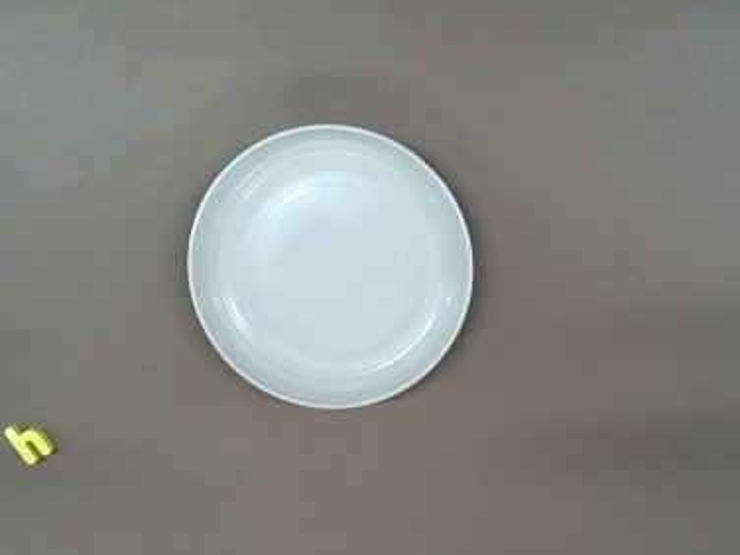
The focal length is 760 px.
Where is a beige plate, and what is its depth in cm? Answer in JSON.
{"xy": [333, 266], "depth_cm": 55.0}
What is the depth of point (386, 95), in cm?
52.6
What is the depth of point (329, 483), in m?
0.597
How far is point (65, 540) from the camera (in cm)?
61.5
